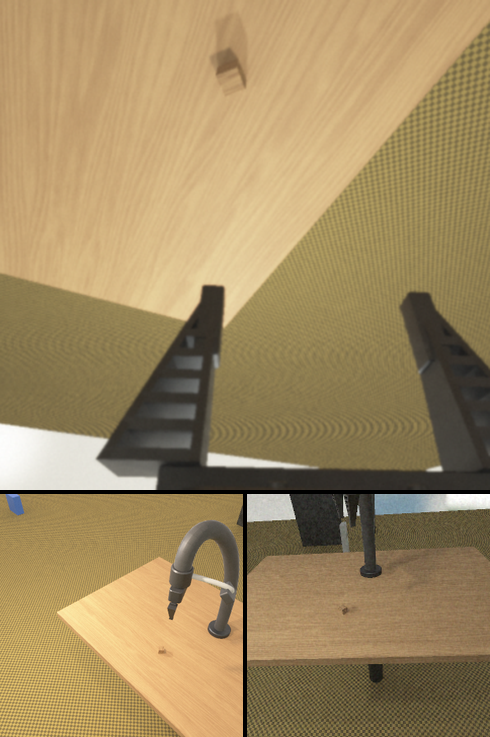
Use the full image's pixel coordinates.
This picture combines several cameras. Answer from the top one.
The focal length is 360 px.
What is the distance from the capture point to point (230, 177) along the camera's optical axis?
1.442ft

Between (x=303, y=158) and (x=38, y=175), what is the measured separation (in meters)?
0.32

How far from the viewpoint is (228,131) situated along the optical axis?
1.299 ft

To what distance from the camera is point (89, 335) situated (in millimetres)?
2311

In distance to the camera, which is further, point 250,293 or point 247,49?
point 250,293

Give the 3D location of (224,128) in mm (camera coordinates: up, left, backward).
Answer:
(126, 22, -393)

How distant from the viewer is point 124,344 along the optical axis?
238.5cm

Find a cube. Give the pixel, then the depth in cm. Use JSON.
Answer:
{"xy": [231, 77], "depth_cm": 33.1}

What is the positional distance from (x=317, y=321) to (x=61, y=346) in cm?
167.0

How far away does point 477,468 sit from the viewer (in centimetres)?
9.3

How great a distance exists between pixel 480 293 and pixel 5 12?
215.2 cm

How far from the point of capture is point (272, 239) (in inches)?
20.36

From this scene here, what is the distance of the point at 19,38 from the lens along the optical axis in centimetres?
33.7

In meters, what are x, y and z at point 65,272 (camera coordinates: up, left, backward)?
(-0.044, 0.285, -0.592)

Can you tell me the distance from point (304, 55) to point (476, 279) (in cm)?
184.4

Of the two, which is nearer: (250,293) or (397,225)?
(250,293)

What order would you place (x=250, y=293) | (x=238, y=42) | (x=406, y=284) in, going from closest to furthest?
(x=238, y=42) → (x=250, y=293) → (x=406, y=284)

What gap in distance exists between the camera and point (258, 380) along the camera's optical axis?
2.76m
